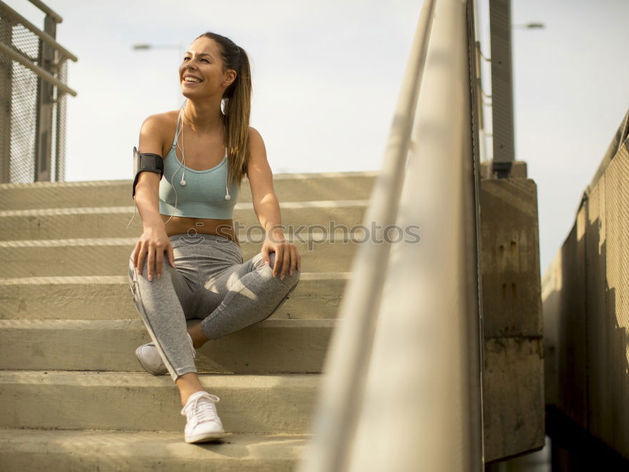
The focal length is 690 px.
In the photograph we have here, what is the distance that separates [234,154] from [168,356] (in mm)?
774

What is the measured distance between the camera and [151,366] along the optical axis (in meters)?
2.04

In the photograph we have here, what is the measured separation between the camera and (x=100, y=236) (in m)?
3.20

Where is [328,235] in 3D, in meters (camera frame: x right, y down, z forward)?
(0.06, 0.00, 2.90)

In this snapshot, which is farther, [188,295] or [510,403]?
[510,403]

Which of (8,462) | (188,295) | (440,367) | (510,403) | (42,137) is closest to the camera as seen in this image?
(440,367)

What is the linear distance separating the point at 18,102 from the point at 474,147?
125 inches

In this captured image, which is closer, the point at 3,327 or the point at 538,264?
the point at 3,327

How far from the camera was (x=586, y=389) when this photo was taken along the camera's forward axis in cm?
436

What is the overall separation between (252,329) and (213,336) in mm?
167

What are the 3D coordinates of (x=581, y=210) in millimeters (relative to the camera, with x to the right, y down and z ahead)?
(1853, -179, 4805)

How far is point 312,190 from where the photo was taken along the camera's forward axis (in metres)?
3.49

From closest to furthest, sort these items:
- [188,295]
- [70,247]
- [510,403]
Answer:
[188,295]
[70,247]
[510,403]

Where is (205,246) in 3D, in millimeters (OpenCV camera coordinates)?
(-358, 36, 2259)

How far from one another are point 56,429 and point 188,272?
0.61 meters

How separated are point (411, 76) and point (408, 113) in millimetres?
159

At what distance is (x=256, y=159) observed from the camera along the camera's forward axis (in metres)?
2.39

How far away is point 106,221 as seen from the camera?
125 inches

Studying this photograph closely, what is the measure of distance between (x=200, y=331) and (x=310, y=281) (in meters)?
0.53

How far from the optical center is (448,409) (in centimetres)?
68

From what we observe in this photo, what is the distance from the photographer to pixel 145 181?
7.08ft

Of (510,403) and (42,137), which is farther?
(42,137)

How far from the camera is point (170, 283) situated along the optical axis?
197cm
